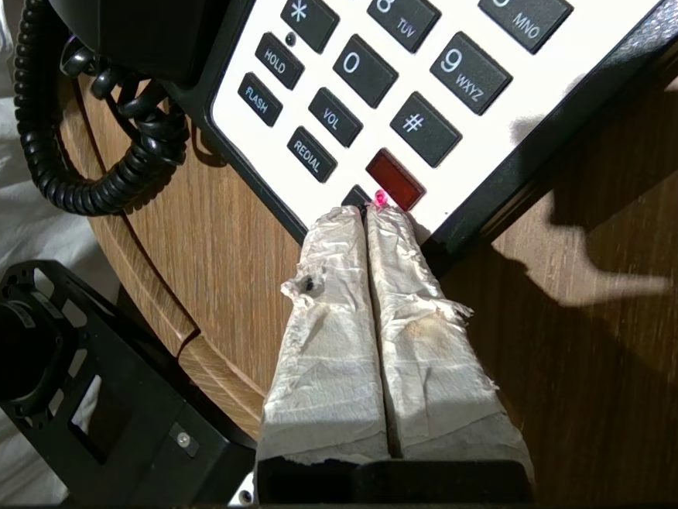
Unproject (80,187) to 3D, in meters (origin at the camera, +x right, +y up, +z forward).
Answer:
(-0.114, 0.030, 0.214)

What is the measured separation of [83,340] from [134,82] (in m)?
0.35

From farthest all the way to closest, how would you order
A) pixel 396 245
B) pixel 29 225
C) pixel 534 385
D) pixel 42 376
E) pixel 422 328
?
pixel 29 225 → pixel 42 376 → pixel 534 385 → pixel 396 245 → pixel 422 328

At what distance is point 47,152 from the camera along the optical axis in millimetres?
227

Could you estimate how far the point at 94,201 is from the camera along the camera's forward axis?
0.687 feet

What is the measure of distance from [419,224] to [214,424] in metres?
0.32

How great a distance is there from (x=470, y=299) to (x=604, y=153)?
0.06m

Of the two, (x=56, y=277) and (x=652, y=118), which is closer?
(x=652, y=118)

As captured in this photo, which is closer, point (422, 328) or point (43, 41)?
point (422, 328)

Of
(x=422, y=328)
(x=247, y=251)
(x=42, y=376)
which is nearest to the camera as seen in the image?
(x=422, y=328)

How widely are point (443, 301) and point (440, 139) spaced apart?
0.126 feet

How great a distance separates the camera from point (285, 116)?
13.6 centimetres

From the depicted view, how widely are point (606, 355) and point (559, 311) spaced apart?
0.02 meters

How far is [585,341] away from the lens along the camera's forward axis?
14.2 cm

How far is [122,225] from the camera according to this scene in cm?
23.2

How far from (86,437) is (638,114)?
0.48m

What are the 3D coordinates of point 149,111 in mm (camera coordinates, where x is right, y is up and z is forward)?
(-64, 48, 164)

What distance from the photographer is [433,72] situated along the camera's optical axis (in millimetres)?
107

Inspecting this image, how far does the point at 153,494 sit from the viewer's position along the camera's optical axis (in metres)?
0.40

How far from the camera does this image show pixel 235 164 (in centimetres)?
15.1

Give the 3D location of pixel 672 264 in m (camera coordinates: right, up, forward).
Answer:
(0.084, -0.003, 0.128)

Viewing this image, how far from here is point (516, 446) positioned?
71 millimetres

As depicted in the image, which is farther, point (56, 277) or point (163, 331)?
point (56, 277)
